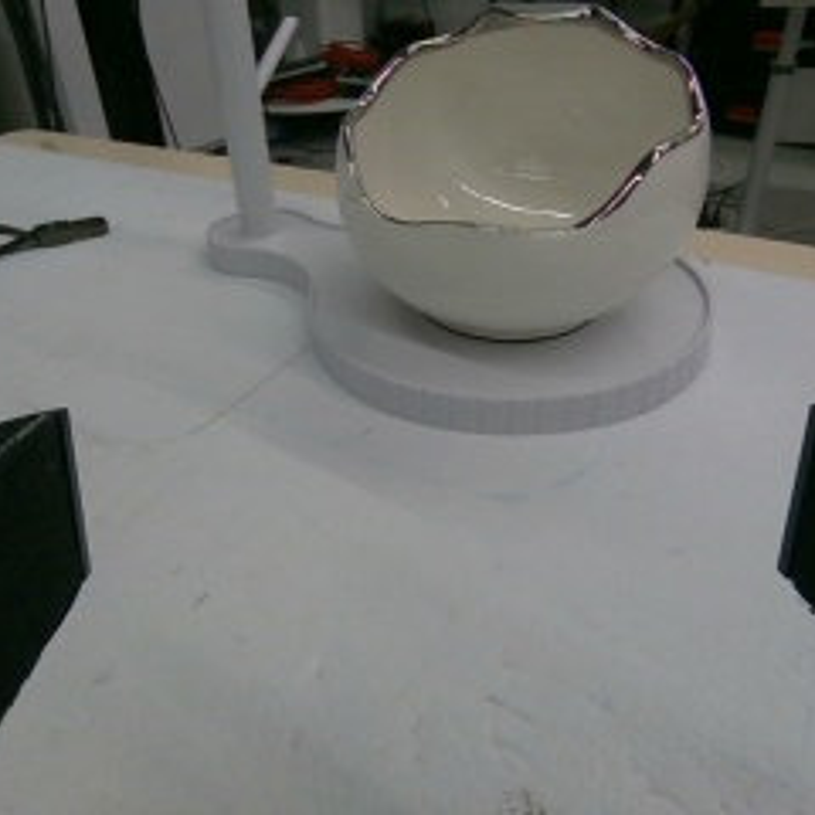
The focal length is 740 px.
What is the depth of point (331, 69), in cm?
231.0
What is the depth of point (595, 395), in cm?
24.8
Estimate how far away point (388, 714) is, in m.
0.172
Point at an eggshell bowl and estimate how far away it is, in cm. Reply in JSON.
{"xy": [524, 130], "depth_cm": 30.1}
